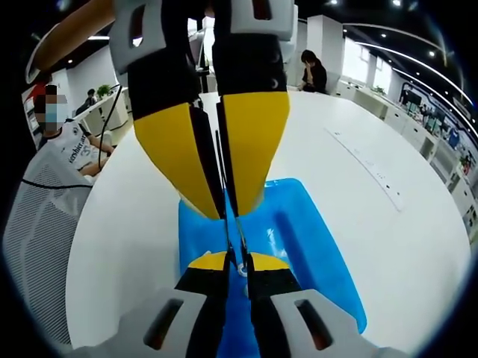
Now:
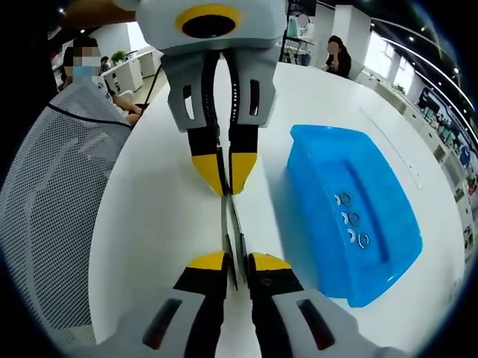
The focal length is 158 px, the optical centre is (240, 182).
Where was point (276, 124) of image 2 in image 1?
hidden
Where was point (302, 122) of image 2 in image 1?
hidden
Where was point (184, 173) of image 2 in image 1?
[118, 238]
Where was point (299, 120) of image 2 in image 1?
hidden
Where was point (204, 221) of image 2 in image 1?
[127, 282]
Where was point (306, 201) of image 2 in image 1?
hidden
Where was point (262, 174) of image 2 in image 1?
[174, 241]
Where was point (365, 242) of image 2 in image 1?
hidden
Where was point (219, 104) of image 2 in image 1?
hidden
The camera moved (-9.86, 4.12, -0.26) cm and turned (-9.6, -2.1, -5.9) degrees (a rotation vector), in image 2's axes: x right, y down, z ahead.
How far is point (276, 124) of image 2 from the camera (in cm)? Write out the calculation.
Match in image 1: hidden, so can't triangulate
Estimated depth ≈ 23.5 cm
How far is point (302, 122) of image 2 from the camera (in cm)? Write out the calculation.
Match in image 1: hidden, so can't triangulate
Estimated depth ≈ 24.4 cm
